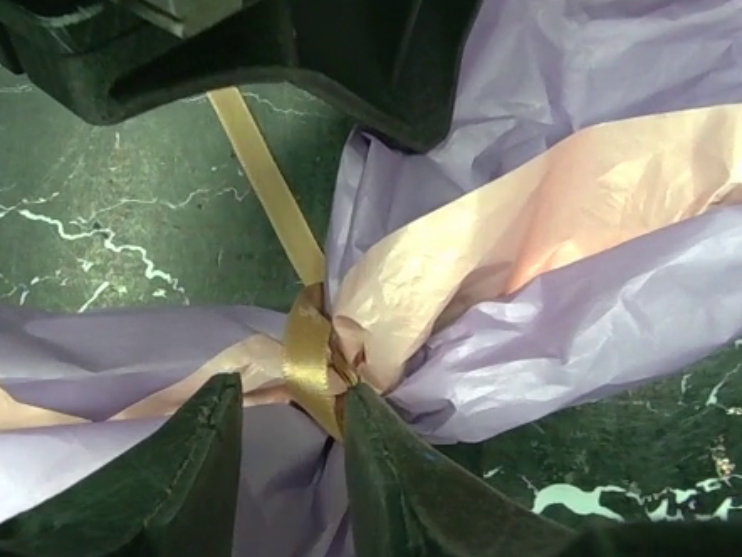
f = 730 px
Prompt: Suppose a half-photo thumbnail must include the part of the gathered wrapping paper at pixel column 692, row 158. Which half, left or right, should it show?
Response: right

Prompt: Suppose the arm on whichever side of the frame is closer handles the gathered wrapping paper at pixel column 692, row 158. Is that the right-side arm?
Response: yes

